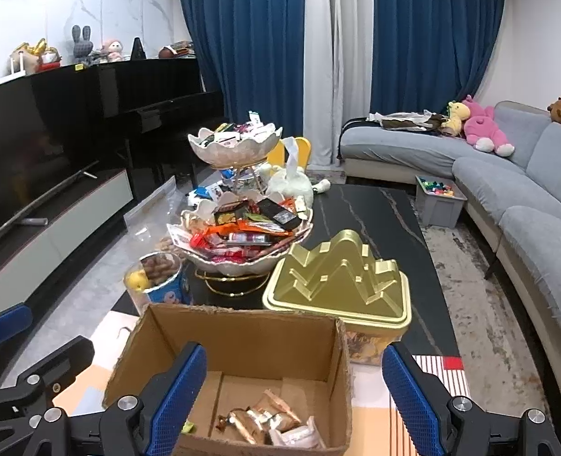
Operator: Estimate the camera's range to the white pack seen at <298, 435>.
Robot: approx. 0.271 m
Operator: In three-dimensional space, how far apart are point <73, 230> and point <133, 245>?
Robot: approx. 0.992 m
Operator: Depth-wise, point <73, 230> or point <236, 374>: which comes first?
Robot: point <236, 374>
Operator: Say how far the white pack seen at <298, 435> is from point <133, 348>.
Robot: approx. 0.216 m
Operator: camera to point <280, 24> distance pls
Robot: approx. 2.015 m
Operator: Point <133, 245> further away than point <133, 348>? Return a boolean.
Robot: true
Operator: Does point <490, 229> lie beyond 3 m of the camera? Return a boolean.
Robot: false
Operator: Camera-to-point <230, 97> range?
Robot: approx. 2.439 m
